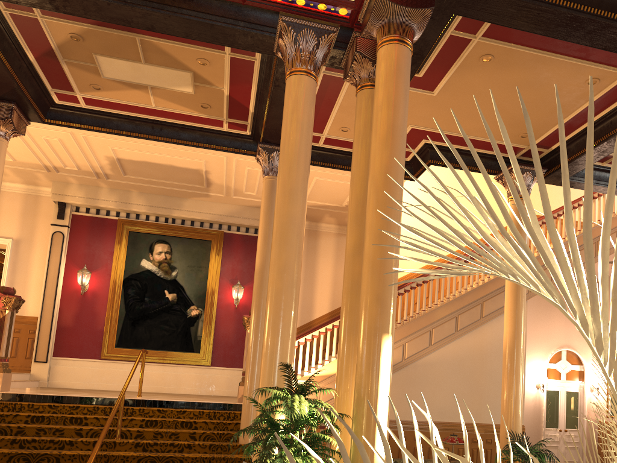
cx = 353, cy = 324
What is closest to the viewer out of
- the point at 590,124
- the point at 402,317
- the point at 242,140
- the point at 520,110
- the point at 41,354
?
the point at 590,124

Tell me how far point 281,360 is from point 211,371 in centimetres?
815

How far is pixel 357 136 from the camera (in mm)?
5974

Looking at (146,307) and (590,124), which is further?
(146,307)

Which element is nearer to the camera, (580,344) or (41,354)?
(41,354)

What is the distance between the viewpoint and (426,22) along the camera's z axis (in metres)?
5.30

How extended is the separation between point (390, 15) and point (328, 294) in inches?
369

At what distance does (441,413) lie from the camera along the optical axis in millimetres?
10677

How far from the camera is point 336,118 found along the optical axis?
8422mm

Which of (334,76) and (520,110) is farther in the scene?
(520,110)

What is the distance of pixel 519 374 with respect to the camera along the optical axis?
8.75m

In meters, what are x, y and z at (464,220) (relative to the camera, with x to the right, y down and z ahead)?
(3.33, -3.06, 15.43)

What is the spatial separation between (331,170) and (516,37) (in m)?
5.07

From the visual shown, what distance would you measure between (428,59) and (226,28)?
256 centimetres

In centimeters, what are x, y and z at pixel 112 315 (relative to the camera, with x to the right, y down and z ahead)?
(-571, -22, 1258)

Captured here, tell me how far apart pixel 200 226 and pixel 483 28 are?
906 centimetres

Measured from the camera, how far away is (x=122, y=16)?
5850 mm

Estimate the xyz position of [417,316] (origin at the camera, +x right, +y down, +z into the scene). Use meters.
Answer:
(1.37, -0.16, 10.68)

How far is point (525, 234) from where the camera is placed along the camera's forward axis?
903 cm

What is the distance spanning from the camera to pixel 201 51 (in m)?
6.90

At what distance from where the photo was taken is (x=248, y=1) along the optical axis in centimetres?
586

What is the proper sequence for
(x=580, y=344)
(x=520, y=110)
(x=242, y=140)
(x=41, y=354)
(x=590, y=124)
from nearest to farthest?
(x=590, y=124)
(x=520, y=110)
(x=242, y=140)
(x=41, y=354)
(x=580, y=344)

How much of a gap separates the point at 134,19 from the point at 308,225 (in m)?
8.51
